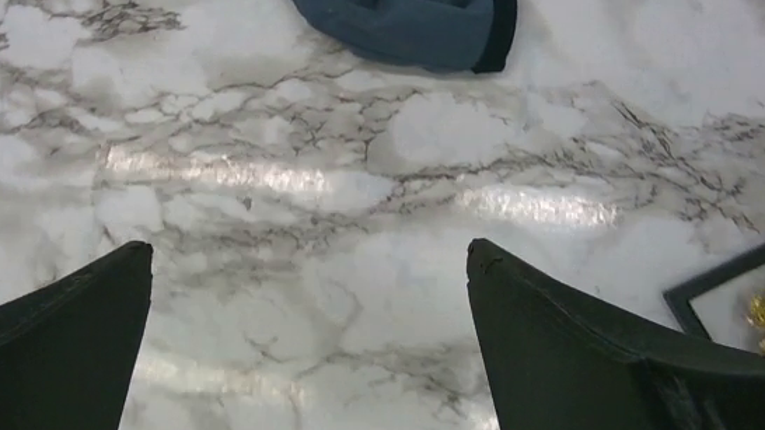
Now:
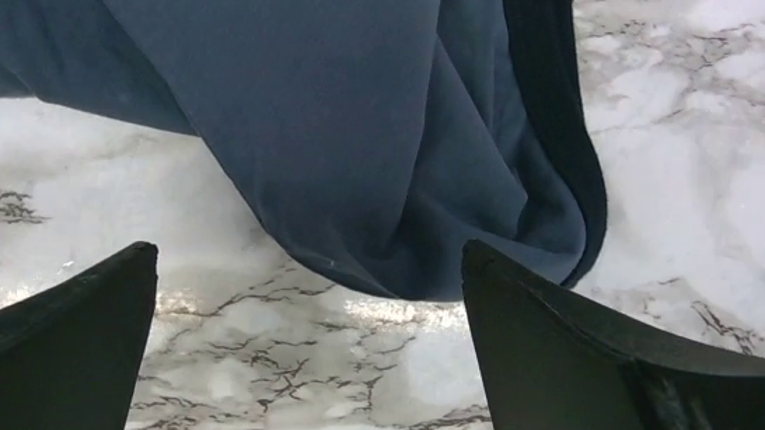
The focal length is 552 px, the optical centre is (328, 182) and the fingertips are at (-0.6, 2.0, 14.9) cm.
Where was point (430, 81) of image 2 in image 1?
out of view
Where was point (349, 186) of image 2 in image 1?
out of view
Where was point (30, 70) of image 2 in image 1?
out of view
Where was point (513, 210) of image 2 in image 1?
out of view
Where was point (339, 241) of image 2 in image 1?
out of view
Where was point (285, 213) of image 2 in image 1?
out of view
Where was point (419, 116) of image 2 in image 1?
out of view
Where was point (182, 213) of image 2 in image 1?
[260, 24]
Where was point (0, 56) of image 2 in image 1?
out of view
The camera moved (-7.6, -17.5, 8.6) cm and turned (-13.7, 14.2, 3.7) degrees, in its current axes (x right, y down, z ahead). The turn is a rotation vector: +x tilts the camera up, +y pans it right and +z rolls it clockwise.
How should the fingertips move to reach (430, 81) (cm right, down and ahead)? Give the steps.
Same point in image 1: out of view, so can't triangulate
Estimated depth: about 16.5 cm
Right of the camera = (x - centre x) * depth / focal length = (430 - 328) * 16.5 / 552 = 3.0 cm
Down from the camera = (y - centre y) * depth / focal length = (81 - 182) * 16.5 / 552 = -3.0 cm
Offset = (right, down, depth) - fingertips = (3.0, -3.0, 16.5) - (-0.6, 2.0, 14.9) = (3.6, -5.0, 1.6) cm
Between the fingers? no
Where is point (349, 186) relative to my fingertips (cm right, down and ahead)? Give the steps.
Same point in image 1: out of view, so can't triangulate
Estimated depth: about 15.9 cm
Right of the camera = (x - centre x) * depth / focal length = (349 - 328) * 15.9 / 552 = 0.6 cm
Down from the camera = (y - centre y) * depth / focal length = (186 - 182) * 15.9 / 552 = 0.1 cm
Offset = (right, down, depth) - fingertips = (0.6, 0.1, 15.9) - (-0.6, 2.0, 14.9) = (1.2, -1.9, 1.0) cm
Between the fingers? no
